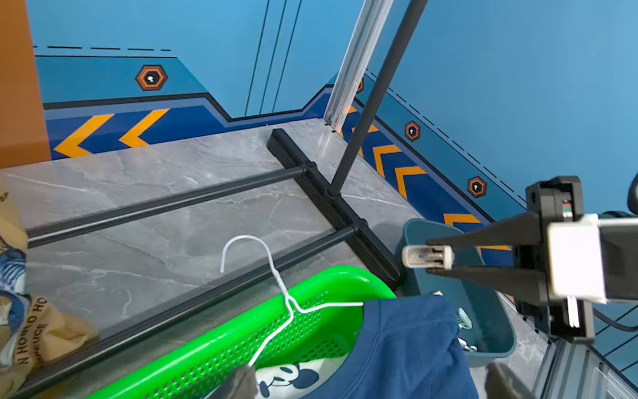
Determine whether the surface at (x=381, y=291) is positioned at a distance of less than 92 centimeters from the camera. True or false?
true
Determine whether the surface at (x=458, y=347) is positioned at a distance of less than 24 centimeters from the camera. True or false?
false
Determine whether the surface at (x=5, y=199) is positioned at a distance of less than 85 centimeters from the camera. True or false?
true
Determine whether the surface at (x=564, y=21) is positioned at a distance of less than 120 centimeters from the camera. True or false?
true
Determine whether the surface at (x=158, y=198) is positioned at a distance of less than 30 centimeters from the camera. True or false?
false
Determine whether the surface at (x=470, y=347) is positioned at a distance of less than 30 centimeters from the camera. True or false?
false
